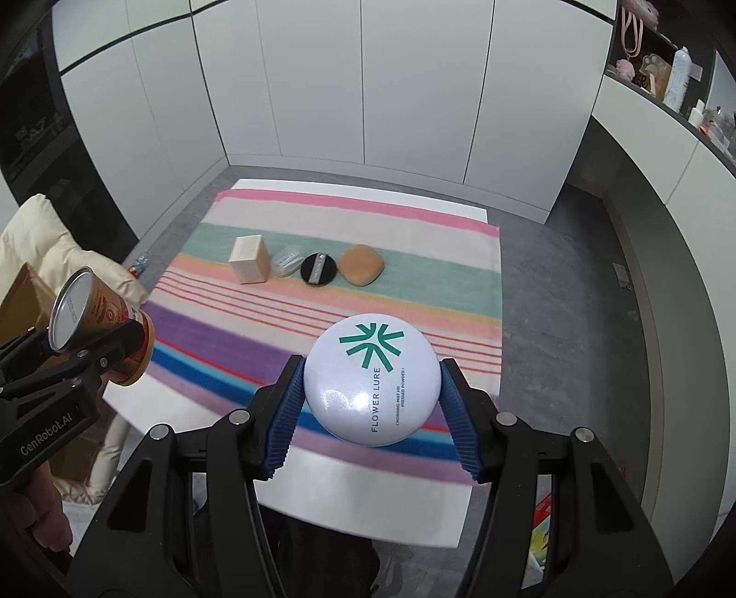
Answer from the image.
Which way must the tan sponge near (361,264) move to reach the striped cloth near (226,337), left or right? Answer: left
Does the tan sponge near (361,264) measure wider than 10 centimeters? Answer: nope
